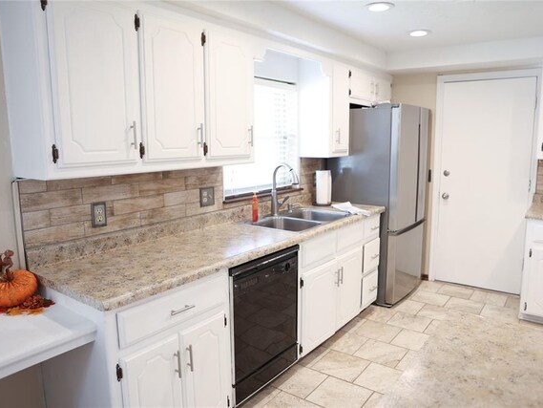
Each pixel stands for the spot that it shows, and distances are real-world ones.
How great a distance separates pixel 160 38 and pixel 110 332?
1318 millimetres

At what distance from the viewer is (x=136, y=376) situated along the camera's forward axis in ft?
5.46

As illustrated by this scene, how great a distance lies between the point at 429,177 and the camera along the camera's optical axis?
4.25 metres

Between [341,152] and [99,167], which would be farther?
[341,152]

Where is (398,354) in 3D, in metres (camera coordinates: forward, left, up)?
(2.88, -0.88, -1.04)

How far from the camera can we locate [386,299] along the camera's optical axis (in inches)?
144

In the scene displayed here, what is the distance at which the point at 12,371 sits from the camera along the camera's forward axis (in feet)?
4.63

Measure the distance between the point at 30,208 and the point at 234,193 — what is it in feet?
4.54

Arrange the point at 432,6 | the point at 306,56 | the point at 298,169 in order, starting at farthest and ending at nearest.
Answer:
1. the point at 298,169
2. the point at 306,56
3. the point at 432,6

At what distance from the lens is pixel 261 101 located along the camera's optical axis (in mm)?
3185

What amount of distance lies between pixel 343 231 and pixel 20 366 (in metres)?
2.09

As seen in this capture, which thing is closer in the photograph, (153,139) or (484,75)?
(153,139)

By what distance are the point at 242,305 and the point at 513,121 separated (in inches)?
123

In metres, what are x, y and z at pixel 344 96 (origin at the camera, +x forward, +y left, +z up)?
(3.47, -0.61, 0.89)

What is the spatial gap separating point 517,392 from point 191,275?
1.26 m

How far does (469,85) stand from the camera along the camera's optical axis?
396cm

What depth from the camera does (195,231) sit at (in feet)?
8.55

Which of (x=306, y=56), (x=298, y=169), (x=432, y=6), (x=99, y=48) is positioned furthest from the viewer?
(x=298, y=169)

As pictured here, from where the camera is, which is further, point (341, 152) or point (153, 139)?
point (341, 152)

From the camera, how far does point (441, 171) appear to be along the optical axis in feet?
13.7

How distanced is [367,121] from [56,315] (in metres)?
2.75

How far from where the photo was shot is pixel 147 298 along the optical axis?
168 cm

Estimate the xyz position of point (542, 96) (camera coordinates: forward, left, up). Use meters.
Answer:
(3.31, -2.18, 0.87)
